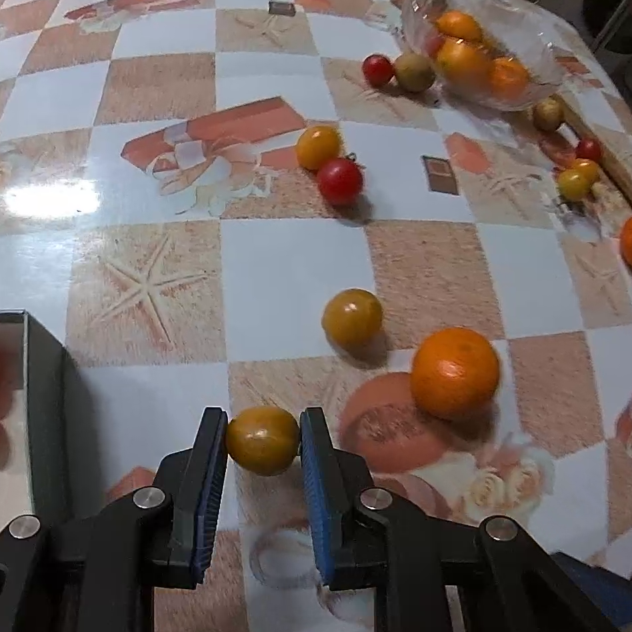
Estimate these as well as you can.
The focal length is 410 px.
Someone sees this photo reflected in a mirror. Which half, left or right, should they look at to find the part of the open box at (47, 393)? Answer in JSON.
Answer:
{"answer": "right"}
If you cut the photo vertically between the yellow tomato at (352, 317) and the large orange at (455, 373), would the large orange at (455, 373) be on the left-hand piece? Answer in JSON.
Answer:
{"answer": "no"}
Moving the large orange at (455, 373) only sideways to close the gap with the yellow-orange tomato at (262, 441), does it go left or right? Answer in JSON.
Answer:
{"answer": "left"}
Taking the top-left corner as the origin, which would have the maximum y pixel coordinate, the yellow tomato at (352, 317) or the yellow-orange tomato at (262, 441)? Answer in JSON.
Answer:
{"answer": "the yellow-orange tomato"}
